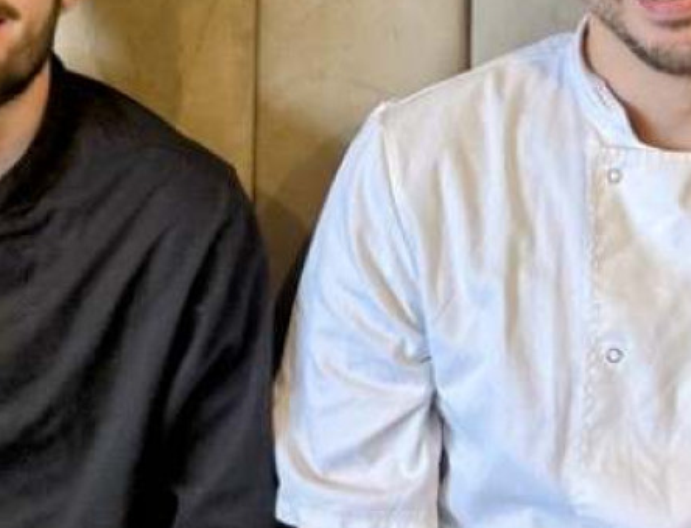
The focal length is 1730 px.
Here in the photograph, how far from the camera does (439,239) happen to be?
1.39 meters

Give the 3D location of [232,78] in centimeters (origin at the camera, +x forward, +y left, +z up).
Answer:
(162, 11, 17)

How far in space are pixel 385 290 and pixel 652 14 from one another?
0.30m

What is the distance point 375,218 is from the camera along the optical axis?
55.7 inches

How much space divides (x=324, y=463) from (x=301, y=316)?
129 millimetres

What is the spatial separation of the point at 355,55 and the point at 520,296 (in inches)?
13.1

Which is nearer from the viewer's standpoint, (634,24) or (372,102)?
(634,24)

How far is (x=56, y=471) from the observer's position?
1.47m

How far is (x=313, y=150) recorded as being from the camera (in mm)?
1611

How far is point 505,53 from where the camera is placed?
1.57 m

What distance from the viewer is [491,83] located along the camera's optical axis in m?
1.44

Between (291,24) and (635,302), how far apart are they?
45cm

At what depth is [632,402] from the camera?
136 cm

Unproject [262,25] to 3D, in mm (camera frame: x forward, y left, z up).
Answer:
(1613, 77, 221)

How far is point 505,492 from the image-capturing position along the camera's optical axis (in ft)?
4.62

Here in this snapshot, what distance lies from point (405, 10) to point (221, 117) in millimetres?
197

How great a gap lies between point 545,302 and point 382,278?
13cm

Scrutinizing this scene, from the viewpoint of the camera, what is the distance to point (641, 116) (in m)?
1.40

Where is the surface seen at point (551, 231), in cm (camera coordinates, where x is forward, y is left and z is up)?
(139, -16, 3)
